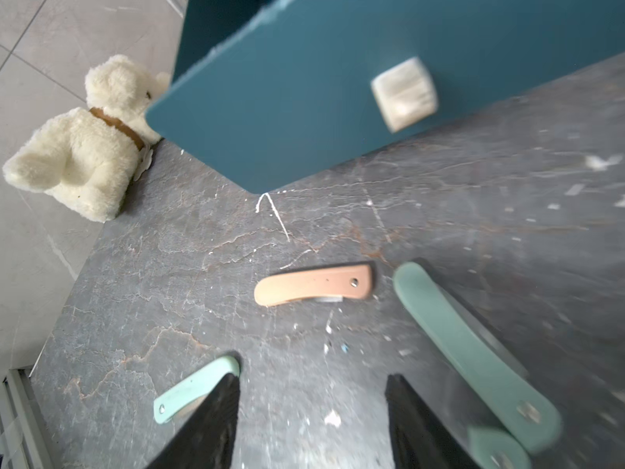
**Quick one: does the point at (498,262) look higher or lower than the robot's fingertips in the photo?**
higher

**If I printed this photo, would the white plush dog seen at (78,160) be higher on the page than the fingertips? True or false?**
true

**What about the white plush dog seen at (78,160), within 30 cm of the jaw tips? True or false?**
false

